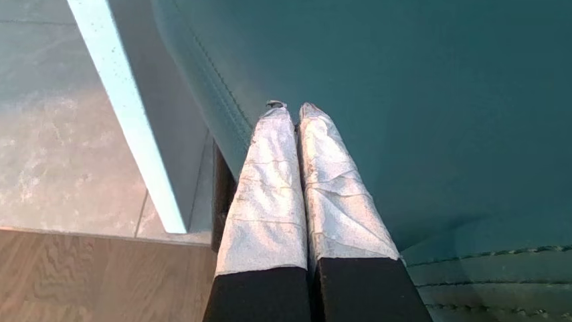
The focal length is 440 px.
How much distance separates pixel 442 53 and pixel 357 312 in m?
0.216

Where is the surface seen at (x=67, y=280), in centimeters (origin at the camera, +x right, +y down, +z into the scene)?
(-40.0, 21.8, 77.3)

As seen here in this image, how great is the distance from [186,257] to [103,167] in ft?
0.919

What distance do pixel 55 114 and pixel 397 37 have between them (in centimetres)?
93.5

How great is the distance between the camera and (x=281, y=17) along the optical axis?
0.874 feet

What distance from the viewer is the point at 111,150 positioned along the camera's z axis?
3.032 feet

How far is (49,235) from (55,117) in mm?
300

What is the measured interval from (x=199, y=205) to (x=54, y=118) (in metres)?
0.420

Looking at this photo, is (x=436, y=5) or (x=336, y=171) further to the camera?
(x=436, y=5)

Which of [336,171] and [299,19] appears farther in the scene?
[299,19]

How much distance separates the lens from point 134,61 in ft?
1.542

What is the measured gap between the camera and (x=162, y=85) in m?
0.582

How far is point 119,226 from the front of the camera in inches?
32.74

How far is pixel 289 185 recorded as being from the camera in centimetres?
9.9

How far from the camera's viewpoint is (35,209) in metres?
0.841

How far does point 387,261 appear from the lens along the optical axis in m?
0.082

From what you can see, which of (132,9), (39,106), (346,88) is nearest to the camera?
(346,88)

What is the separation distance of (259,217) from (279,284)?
0.018 meters

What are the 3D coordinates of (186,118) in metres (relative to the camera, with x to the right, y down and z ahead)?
(-0.170, -0.072, 0.728)

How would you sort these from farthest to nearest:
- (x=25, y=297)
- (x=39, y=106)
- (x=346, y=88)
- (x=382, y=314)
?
(x=39, y=106) > (x=25, y=297) > (x=346, y=88) > (x=382, y=314)

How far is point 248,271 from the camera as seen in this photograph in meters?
0.081

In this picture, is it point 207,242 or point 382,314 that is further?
point 207,242

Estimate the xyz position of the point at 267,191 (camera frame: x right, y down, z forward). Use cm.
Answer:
(-0.4, 0.7, 9.9)
